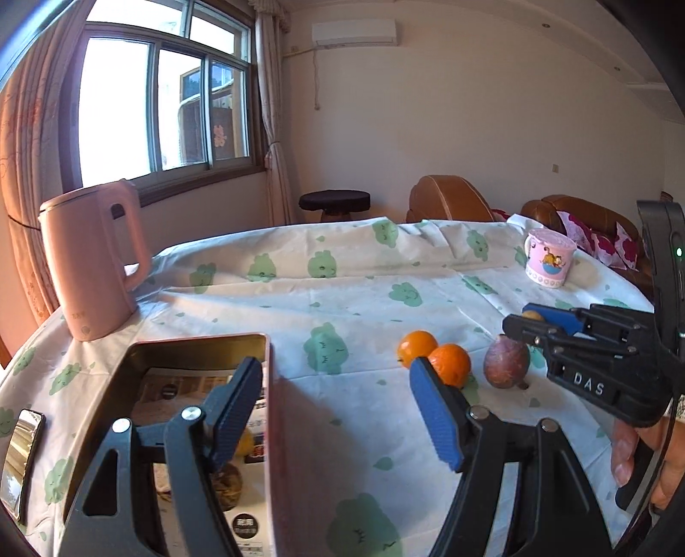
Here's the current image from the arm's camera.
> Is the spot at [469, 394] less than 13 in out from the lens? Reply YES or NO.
YES
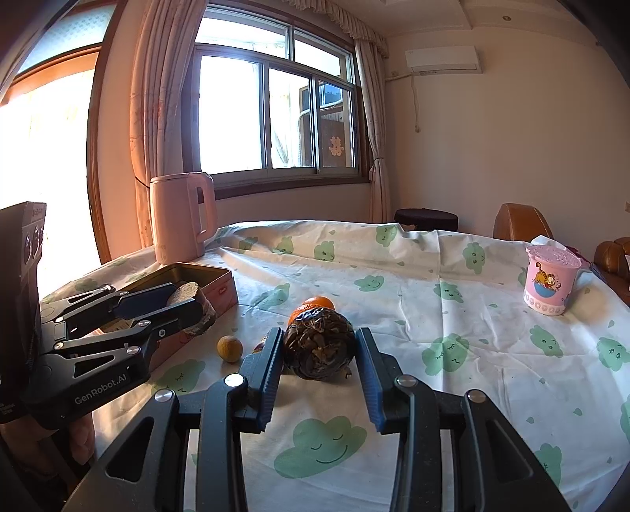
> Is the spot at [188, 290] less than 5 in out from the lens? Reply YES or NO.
NO
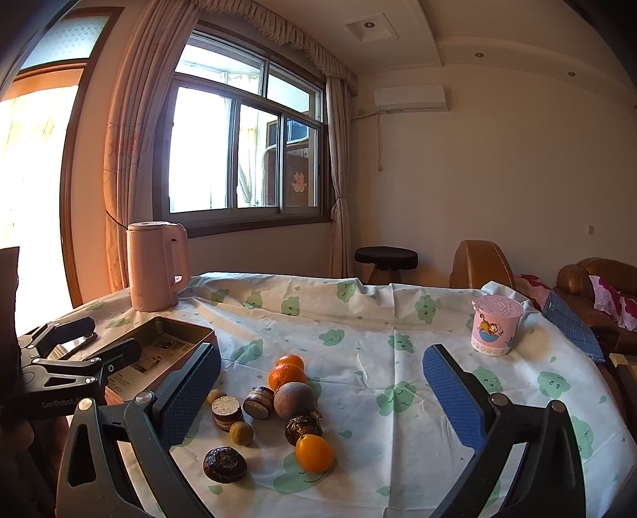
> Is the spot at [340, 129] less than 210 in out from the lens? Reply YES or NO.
YES
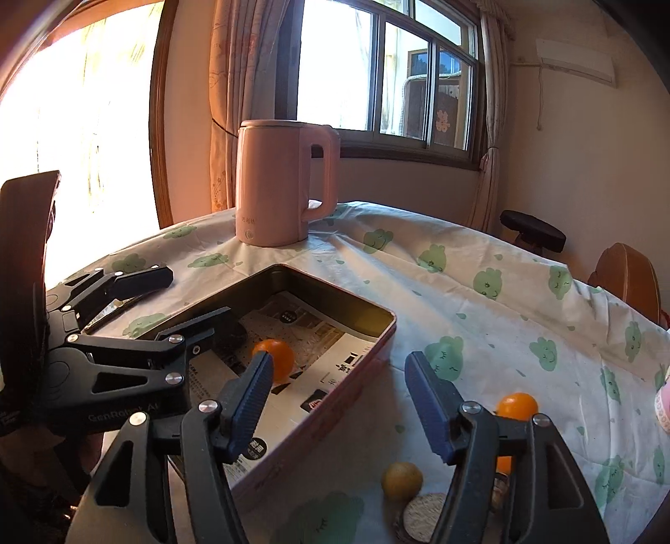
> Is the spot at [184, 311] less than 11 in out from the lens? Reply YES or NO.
YES
